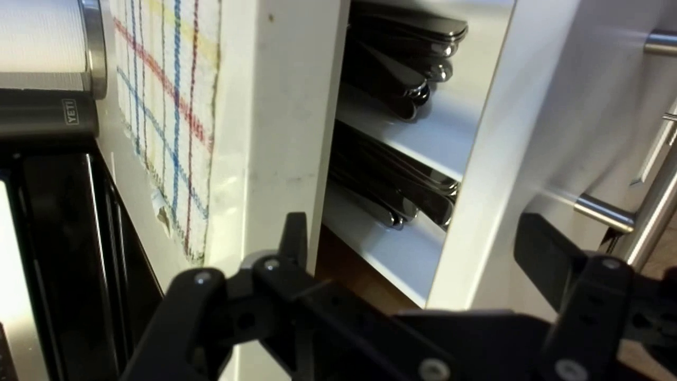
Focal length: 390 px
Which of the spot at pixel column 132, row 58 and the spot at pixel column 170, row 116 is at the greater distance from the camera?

The spot at pixel column 132, row 58

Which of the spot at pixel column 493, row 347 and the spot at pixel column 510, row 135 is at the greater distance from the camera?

The spot at pixel column 510, row 135

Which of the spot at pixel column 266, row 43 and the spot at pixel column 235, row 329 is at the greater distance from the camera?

The spot at pixel column 266, row 43

